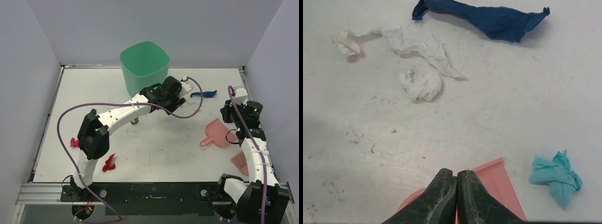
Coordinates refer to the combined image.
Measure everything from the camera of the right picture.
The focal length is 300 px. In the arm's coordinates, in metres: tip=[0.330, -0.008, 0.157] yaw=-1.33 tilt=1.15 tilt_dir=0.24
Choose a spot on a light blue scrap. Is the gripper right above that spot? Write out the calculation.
Light blue scrap: pixel (556, 176)
Where the gripper would land: (457, 200)
Gap right in the picture ≈ 0.095 m
Gap up in the picture ≈ 0.022 m
Picture right, in the arm's axes = (cos(yaw), sin(yaw)) = (cos(-1.33), sin(-1.33)) = (0.238, -0.971)
Picture up, in the arm's axes = (-sin(yaw), cos(yaw)) = (0.971, 0.238)
Move = gap right × picture right + gap up × picture up = 0.095 × (0.238, -0.971) + 0.022 × (0.971, 0.238) = (0.044, -0.087) m
New position = tip + move = (0.330, -0.008) + (0.044, -0.087) = (0.374, -0.095) m
Length of the move = √(0.044² + (-0.087)²) = 0.097 m
Lined up (within 0.02 m)? 0.097 ≥ 0.02, so no
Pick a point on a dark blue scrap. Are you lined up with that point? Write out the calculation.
Dark blue scrap: pixel (485, 18)
Where the gripper would land: (457, 200)
Gap right in the picture ≈ 0.030 m
Gap up in the picture ≈ 0.204 m
Picture right, in the arm's axes = (cos(yaw), sin(yaw)) = (cos(-1.33), sin(-1.33)) = (0.238, -0.971)
Picture up, in the arm's axes = (-sin(yaw), cos(yaw)) = (0.971, 0.238)
Move = gap right × picture right + gap up × picture up = 0.030 × (0.238, -0.971) + 0.204 × (0.971, 0.238) = (0.205, 0.019) m
New position = tip + move = (0.330, -0.008) + (0.205, 0.019) = (0.535, 0.011) m
Length of the move = √(0.205² + 0.019²) = 0.206 m
Lined up (within 0.02 m)? 0.206 ≥ 0.02, so no
